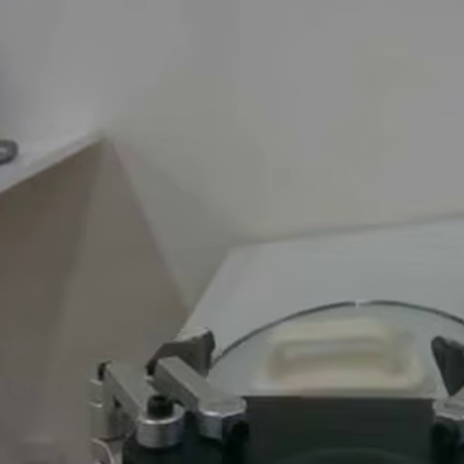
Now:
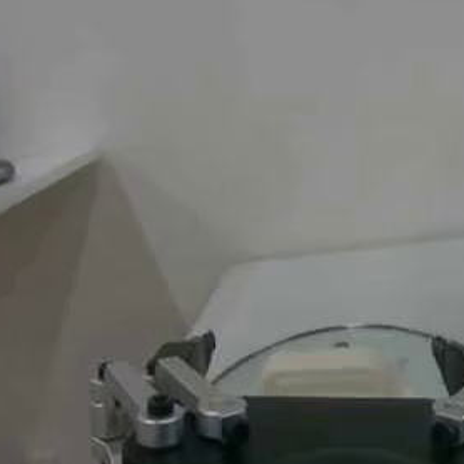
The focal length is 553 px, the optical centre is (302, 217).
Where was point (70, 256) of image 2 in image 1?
[72, 239]
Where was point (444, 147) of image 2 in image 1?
[446, 128]
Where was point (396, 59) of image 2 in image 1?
[399, 40]
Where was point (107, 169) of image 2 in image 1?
[109, 149]
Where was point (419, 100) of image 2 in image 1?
[422, 82]
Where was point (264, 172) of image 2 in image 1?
[267, 154]
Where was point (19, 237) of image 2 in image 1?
[20, 220]
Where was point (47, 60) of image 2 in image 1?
[49, 41]
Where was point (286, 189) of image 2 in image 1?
[288, 171]
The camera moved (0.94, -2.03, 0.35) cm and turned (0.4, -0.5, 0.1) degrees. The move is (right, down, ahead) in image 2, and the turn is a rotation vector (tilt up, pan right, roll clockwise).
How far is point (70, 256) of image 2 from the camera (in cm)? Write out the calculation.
In image 1: (72, 239)
Lens distortion: small
With the camera's turn undone = (72, 239) rotated by (-0.4, 0.5, -0.1) degrees = (78, 243)
Disparity in y = 243 − 256 = -13 px
Pixels from centre = 243 − 217 = 26 px
Depth = (focal length × move down − pixels from centre × move ahead) / disparity = (553 × (-2.03) − 26 × 0.35) / (-13) = (-1122.59 − 9.1) / (-13) = -1131.69 / (-13) = 87.1 cm
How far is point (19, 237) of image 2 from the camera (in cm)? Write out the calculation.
In image 1: (20, 220)
Lens distortion: small
With the camera's turn undone = (20, 220) rotated by (-0.4, 0.5, -0.1) degrees = (26, 224)
Disparity in y = 224 − 237 = -13 px
Pixels from centre = 224 − 217 = 7 px
Depth = (focal length × move down − pixels from centre × move ahead) / disparity = (553 × (-2.03) − 7 × 0.35) / (-13) = (-1122.59 − 2.45) / (-13) = -1125.04 / (-13) = 86.5 cm
